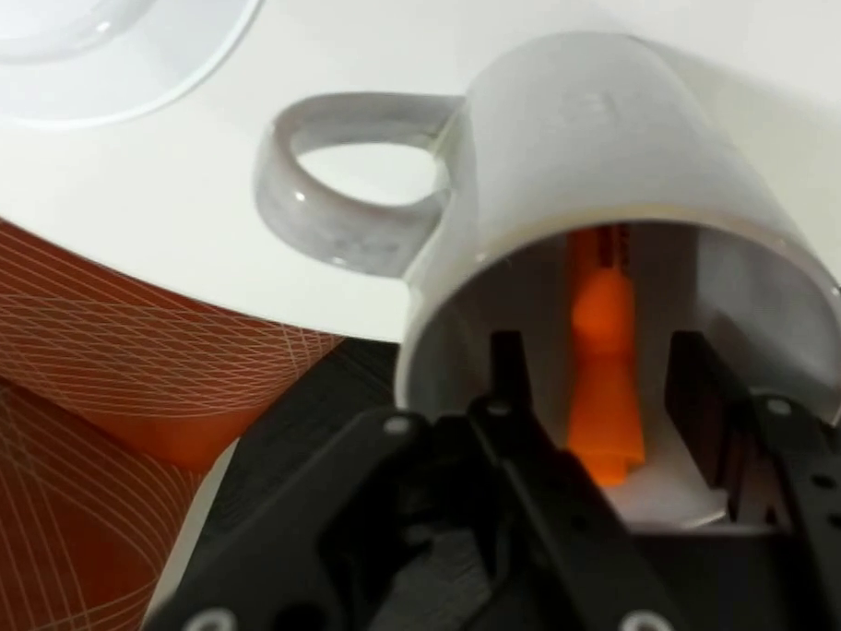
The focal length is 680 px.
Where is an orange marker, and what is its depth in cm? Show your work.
Position in the image: (606, 404)
Opposite edges: (572, 358), (636, 354)
Apparent span = √((636 - 572)² + (358 - 354)²) = 64 px
Real span ≈ 1.6 cm
Depth = focal length · real span / apparent span = 680 · 1.6 / 64 = 17.0 cm
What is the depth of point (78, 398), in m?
0.69
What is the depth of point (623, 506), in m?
0.16
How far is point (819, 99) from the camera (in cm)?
21.7
